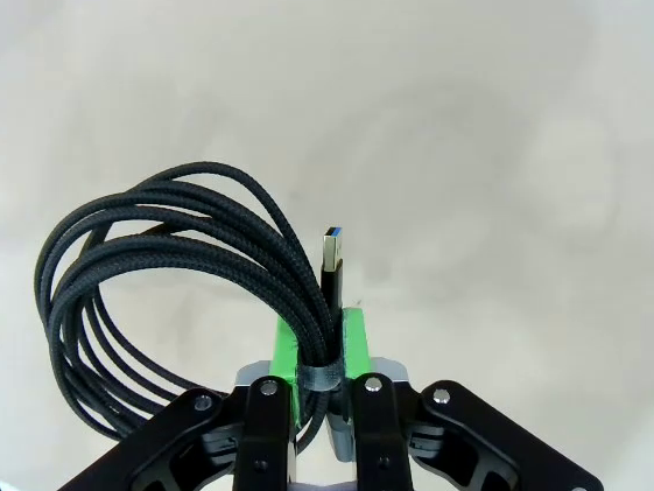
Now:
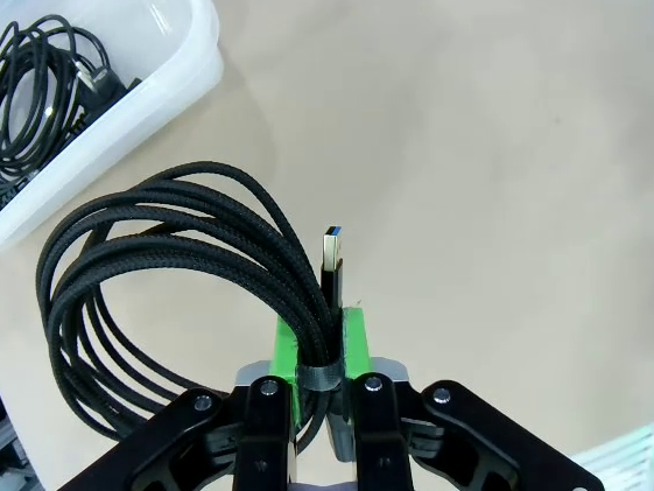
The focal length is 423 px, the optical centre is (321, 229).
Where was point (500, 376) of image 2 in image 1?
hidden
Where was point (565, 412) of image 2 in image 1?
out of view
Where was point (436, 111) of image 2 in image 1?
[121, 149]
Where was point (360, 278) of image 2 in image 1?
[36, 316]
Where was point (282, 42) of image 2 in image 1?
[2, 41]
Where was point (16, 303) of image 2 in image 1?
out of view
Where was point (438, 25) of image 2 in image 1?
[156, 27]
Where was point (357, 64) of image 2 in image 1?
[53, 76]
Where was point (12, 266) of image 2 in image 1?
out of view
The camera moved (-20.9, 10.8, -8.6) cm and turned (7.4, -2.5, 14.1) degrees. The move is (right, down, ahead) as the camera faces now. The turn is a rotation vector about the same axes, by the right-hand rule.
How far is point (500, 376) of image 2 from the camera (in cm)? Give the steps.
In image 1: hidden, so can't triangulate
Depth: about 34.8 cm
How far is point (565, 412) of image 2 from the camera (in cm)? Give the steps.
In image 1: out of view, so can't triangulate
Depth: about 35.0 cm
